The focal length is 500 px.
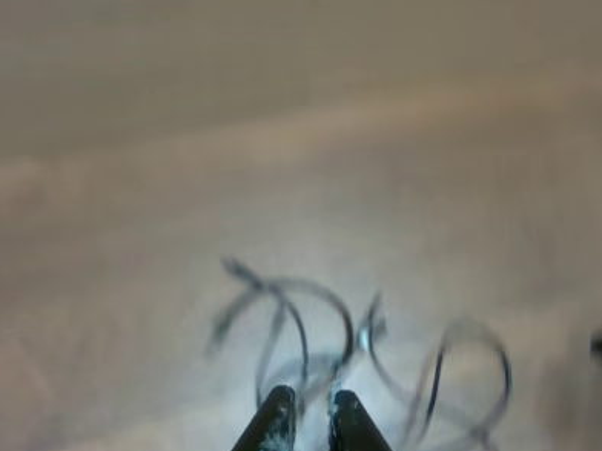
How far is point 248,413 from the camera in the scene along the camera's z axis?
0.52 m

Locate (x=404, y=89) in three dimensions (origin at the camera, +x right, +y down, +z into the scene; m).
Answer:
(0.160, -0.208, 0.764)

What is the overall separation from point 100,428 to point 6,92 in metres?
0.39

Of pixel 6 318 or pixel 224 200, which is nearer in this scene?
pixel 6 318

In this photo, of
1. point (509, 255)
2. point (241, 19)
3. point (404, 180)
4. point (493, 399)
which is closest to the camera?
point (493, 399)

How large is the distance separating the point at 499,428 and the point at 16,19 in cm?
66.4

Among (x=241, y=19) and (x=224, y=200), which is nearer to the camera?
(x=241, y=19)

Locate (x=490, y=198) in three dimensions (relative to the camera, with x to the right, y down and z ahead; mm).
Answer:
(260, -37, 674)

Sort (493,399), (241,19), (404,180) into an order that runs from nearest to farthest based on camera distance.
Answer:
(493,399)
(241,19)
(404,180)

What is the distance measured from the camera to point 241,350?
55.3 cm

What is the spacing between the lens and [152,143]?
0.68m

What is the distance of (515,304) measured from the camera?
60.1cm

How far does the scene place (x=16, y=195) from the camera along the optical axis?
630 mm

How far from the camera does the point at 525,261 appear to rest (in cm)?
63.1

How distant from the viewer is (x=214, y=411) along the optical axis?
0.52m

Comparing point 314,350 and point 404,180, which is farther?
point 404,180

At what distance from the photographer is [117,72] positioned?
607 millimetres

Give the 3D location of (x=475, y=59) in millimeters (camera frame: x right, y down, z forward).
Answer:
(271, -258, 766)

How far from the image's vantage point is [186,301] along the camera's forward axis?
57.8 centimetres

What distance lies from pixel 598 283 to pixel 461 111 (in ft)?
1.02

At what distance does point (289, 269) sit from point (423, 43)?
378mm

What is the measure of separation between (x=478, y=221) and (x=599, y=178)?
0.699ft

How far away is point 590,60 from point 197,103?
0.66 meters
